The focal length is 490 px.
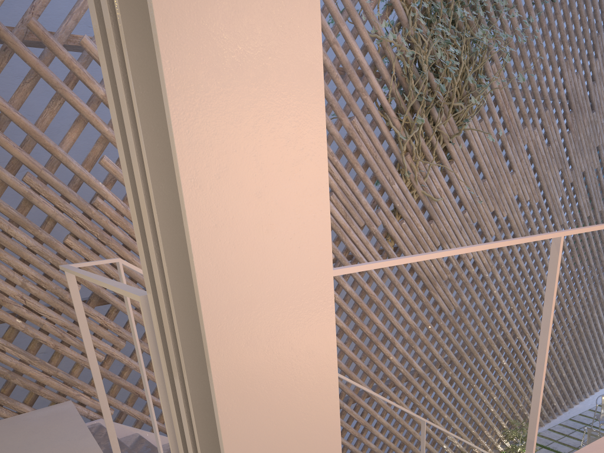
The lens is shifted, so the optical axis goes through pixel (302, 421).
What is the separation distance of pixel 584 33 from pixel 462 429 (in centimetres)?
263

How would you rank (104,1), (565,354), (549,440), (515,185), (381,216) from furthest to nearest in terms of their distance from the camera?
1. (565,354)
2. (549,440)
3. (515,185)
4. (381,216)
5. (104,1)

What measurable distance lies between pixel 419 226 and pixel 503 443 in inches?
86.0

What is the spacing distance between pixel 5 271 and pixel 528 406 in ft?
12.5

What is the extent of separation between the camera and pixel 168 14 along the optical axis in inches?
14.0

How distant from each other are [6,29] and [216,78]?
56.7 inches

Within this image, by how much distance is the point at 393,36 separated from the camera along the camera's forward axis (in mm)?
2056

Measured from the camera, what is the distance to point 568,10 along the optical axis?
2.87m

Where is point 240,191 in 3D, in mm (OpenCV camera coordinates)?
(-54, -202, 426)

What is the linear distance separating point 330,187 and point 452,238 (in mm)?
959

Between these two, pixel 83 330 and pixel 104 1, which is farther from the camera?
pixel 83 330

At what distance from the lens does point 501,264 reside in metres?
3.18

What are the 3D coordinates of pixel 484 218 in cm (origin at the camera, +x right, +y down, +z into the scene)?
(110, -122, 293)

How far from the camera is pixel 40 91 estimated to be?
266 centimetres

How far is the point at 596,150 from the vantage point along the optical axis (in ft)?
11.6

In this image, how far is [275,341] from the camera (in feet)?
1.61

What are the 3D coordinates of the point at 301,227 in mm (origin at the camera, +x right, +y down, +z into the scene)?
(0, -187, 468)

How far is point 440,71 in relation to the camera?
2.33 m

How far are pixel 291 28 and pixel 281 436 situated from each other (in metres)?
0.37

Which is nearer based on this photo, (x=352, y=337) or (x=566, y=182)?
(x=352, y=337)

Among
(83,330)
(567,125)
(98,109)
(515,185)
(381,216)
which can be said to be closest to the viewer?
(83,330)

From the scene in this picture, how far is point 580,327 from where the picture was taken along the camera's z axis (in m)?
4.22

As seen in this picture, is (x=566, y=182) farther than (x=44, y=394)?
Yes
